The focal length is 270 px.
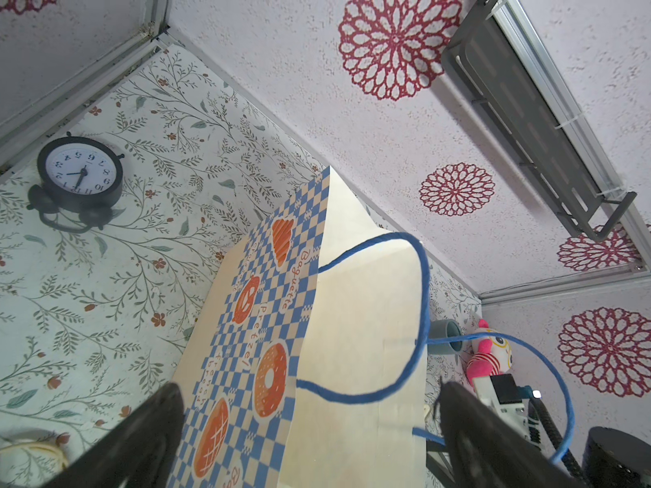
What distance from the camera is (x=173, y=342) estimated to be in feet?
1.222

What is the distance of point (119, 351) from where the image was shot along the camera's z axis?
13.15 inches

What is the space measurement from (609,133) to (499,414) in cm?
68.9

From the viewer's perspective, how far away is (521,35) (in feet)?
1.396

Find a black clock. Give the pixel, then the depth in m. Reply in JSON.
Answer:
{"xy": [80, 173], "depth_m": 0.338}

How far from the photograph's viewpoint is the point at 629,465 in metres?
0.256

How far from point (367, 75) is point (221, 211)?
377mm

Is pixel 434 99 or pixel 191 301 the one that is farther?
pixel 434 99

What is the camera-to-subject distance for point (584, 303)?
795 mm

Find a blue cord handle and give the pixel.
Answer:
(425,305)

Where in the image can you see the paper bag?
(352,338)

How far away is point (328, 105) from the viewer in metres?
0.605

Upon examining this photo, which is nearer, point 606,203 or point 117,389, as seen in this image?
point 117,389

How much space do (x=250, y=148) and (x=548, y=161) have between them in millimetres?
563

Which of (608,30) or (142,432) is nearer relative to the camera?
(142,432)

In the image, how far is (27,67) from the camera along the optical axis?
34.9cm

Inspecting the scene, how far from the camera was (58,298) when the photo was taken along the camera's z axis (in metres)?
0.313

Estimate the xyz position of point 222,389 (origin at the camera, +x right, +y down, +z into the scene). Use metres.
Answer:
(-0.089, 0.117, 0.231)

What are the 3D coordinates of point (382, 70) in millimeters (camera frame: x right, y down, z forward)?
(108, -313, 528)

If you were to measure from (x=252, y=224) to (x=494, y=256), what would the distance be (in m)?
0.739
